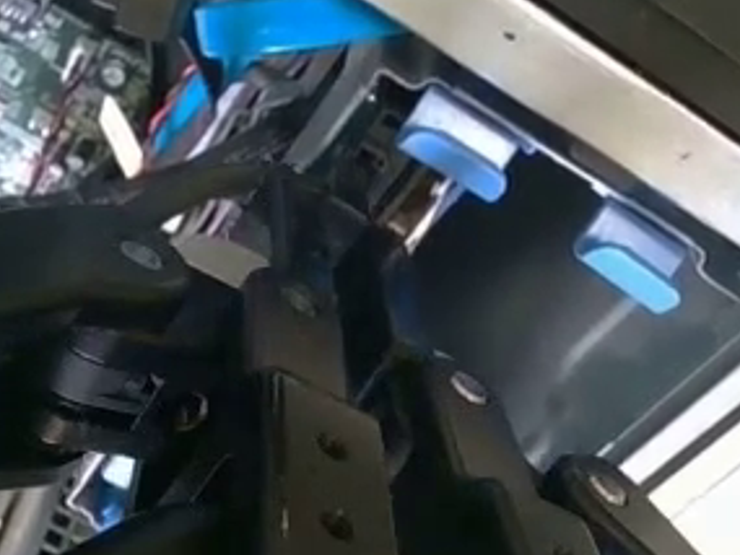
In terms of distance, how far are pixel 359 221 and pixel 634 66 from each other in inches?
1.82

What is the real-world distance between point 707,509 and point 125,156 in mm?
265

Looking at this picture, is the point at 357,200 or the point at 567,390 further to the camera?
the point at 567,390

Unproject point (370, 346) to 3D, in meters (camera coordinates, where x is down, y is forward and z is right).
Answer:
(0.009, 0.138, 0.000)

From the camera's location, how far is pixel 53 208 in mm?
109

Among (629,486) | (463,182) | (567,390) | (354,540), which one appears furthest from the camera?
(567,390)

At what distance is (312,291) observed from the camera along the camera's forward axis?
0.13 m

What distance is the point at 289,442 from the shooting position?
9.0cm

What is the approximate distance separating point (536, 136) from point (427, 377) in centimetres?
4.2

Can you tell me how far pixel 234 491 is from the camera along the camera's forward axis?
9.0 centimetres

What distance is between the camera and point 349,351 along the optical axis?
141mm

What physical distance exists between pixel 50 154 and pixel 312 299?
0.708ft

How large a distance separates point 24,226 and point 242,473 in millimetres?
36

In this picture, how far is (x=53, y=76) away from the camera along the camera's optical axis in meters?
0.30

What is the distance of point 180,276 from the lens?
11.2 centimetres

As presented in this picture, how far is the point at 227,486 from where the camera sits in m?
0.09

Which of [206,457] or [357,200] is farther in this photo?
[357,200]

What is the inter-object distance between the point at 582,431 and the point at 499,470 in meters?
0.07

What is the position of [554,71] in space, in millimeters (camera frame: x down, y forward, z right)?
(-26, 130, 23)

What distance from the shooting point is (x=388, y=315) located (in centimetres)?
14.0

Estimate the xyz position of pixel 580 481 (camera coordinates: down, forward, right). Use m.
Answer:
(0.023, 0.120, 0.024)

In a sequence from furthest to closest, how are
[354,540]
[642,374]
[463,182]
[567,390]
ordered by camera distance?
[567,390] > [642,374] > [463,182] > [354,540]
